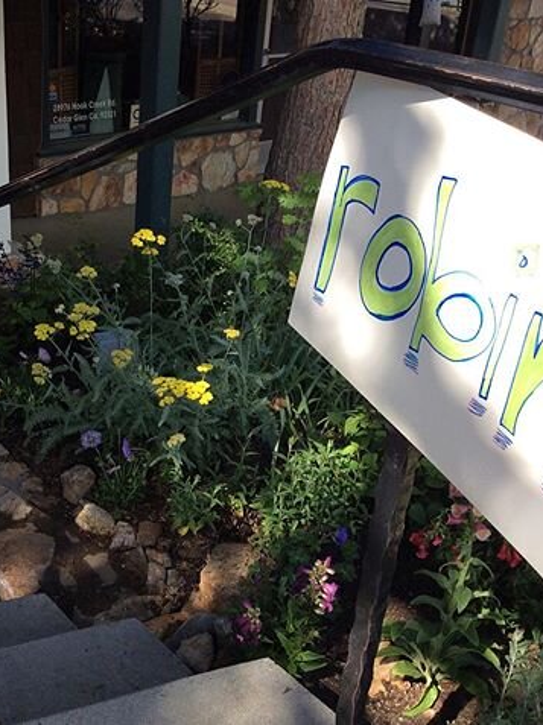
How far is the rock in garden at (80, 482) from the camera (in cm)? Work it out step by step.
Opposite edges: (77, 465), (77, 505)
Actual span ≈ 12.7 cm
Span in pixels = 505 - 465 = 40 px
Focal length ≈ 890 px
Depth = focal length * actual span / span in pixels = 890 * 12.7 / 40 = 282.6 cm
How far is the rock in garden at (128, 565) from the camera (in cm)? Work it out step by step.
Opposite edges: (134, 547), (134, 589)
Actual span ≈ 11.8 cm
Span in pixels = 589 - 547 = 42 px
Depth = focal length * actual span / span in pixels = 890 * 11.8 / 42 = 250.0 cm
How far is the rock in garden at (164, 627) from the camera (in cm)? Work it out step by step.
Opposite edges: (158, 638), (184, 612)
Actual span ≈ 9.6 cm
Span in pixels = sqrt((184 - 158)^2 + (638 - 612)^2) = 37 px
Depth = focal length * actual span / span in pixels = 890 * 9.6 / 37 = 230.9 cm
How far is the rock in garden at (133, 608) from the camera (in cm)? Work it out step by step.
Opposite edges: (100, 613), (160, 613)
Actual span ≈ 16.1 cm
Span in pixels = 160 - 100 = 60 px
Depth = focal length * actual span / span in pixels = 890 * 16.1 / 60 = 238.8 cm
